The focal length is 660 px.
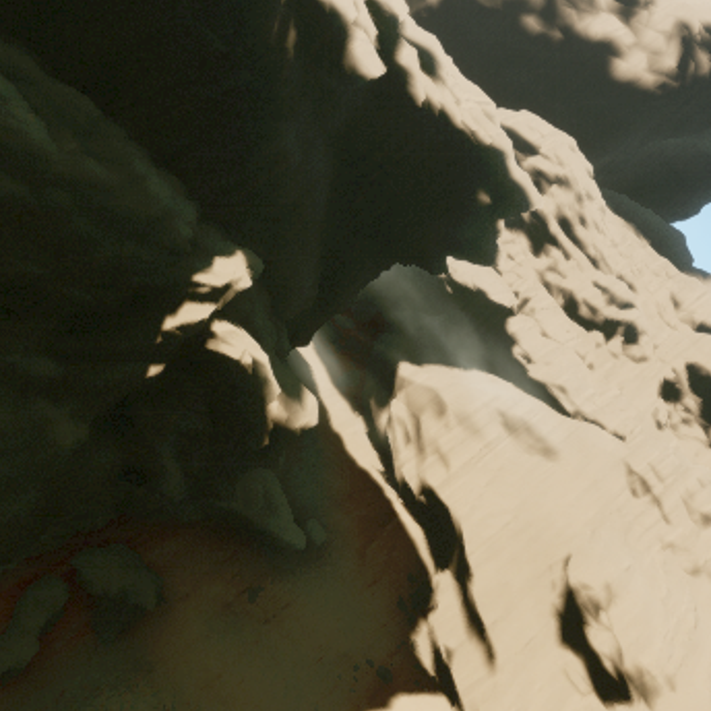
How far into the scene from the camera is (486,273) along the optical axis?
4894cm

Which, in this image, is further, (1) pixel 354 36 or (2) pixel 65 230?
(1) pixel 354 36

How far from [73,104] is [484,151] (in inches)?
736

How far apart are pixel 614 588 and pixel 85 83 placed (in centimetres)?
2922

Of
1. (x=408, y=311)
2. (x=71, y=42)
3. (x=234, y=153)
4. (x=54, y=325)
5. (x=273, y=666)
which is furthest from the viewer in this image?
(x=408, y=311)

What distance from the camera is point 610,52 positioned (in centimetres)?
6867

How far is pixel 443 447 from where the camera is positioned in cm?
3913

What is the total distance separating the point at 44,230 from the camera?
16.4 m

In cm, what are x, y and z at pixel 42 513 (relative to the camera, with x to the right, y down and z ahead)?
(-702, 358, 1571)

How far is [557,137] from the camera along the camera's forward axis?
5889 cm

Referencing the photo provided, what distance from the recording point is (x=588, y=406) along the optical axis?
42.5 m

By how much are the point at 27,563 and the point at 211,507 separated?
6.88 metres

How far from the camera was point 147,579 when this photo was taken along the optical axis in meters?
24.6

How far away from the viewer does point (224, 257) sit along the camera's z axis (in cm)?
2042

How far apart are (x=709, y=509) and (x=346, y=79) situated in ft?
99.3

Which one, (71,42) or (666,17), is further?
(666,17)

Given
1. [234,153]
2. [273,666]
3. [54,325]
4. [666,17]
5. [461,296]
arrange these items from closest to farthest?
1. [54,325]
2. [234,153]
3. [273,666]
4. [461,296]
5. [666,17]

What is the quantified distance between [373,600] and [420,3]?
62.4 m

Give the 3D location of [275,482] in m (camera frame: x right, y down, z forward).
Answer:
(-3.40, 5.64, 29.92)

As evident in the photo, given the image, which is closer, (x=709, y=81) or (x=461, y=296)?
(x=461, y=296)

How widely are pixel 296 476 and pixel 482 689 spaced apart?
1366 centimetres

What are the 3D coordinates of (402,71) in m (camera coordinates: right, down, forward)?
(1.99, -11.52, 26.61)

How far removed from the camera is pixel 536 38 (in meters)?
68.6
